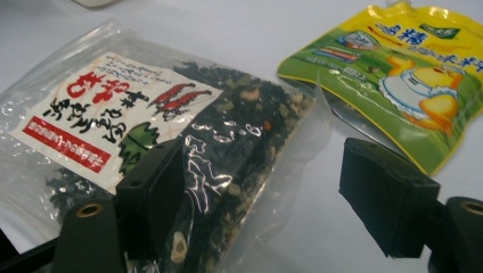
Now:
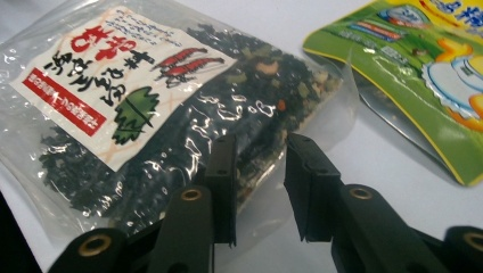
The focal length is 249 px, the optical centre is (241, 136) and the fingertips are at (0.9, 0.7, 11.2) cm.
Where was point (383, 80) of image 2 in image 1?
[349, 95]
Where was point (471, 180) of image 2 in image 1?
[432, 170]
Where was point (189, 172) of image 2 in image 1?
[195, 193]
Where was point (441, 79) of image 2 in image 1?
[395, 89]
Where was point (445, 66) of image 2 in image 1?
[396, 79]
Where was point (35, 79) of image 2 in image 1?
[36, 126]
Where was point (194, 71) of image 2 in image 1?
[186, 104]
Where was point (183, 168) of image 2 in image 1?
[190, 191]
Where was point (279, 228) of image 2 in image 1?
[280, 231]
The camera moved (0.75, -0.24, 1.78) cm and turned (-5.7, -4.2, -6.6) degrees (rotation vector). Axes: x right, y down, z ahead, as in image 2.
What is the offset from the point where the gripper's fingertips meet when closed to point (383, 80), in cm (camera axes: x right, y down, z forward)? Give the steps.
In image 1: (349, 95)
Lens distortion: small
With the camera's turn undone = (349, 95) rotated by (5.7, 4.2, 6.6) degrees = (380, 82)
Disparity in x = 380 − 383 = -3 px, too small to triangulate
Depth by eye ≈ 15.3 cm
Right of the camera = (x − centre x) × depth ÷ focal length = (383 − 241) × 15.3 ÷ 249 = 8.7 cm
Down from the camera = (y − centre y) × depth ÷ focal length = (80 − 136) × 15.3 ÷ 249 = -3.4 cm
From the fingertips = (right, down, depth) − fingertips = (8.7, -3.4, 15.3) − (0.9, 0.7, 11.2) = (7.8, -4.1, 4.1) cm
Between the fingers? no
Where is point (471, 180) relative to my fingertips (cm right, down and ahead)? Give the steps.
In image 1: (432, 170)
Lens distortion: small
With the camera's turn undone = (432, 170) rotated by (5.7, 4.2, 6.6) degrees = (456, 170)
Disparity in x = 456 − 471 = -15 px
Pixels from centre = 456 − 241 = 215 px
Depth = (focal length × move right − pixels from centre × move ahead) ÷ disparity = (249 × 0.75 − 215 × 1.78) ÷ (-15) = (186.75 − 382.7) ÷ (-15) = -195.95 ÷ (-15) = 13.1 cm
Right of the camera = (x − centre x) × depth ÷ focal length = (471 − 241) × 13.1 ÷ 249 = 12.1 cm
Down from the camera = (y − centre y) × depth ÷ focal length = (180 − 136) × 13.1 ÷ 249 = 2.3 cm
From the fingertips = (right, down, depth) − fingertips = (12.1, 2.3, 13.1) − (0.9, 0.7, 11.2) = (11.2, 1.6, 1.9) cm
Between the fingers? no
